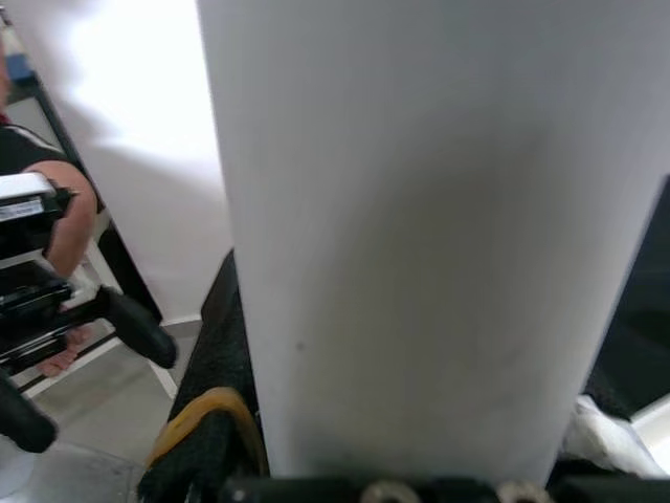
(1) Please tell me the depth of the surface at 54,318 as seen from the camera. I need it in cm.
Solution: The camera is 25.2 centimetres from the surface at 54,318.
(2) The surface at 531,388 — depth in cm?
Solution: Close to 6.1 centimetres.
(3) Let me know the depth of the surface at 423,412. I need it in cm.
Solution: Maybe 6.1 centimetres.
